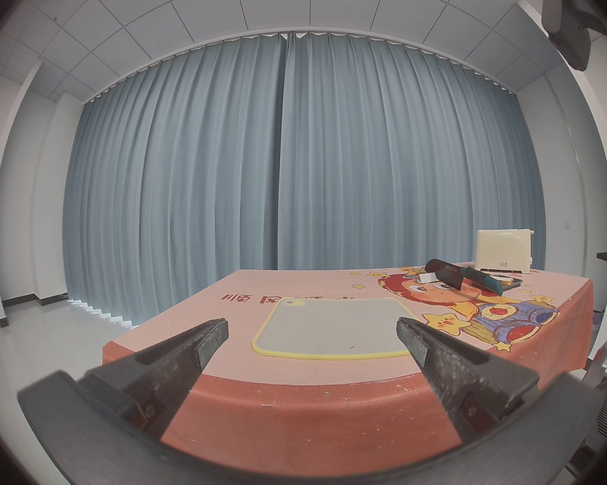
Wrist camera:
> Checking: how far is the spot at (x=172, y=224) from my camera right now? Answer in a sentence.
From where the picture was taken, the spot at (x=172, y=224) is about 123.3cm away.
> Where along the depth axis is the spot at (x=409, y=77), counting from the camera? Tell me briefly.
The camera is separated from the spot at (x=409, y=77) by 111.7cm.
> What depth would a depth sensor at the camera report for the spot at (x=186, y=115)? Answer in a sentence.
The image puts the spot at (x=186, y=115) at a depth of 117.4cm.
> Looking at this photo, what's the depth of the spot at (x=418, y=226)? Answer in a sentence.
The estimated depth of the spot at (x=418, y=226) from the camera is 118.1cm.
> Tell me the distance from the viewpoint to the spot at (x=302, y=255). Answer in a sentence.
The camera sees the spot at (x=302, y=255) at a depth of 121.8cm.
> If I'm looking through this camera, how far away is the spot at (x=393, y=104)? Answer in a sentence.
The estimated depth of the spot at (x=393, y=104) from the camera is 115.2cm.
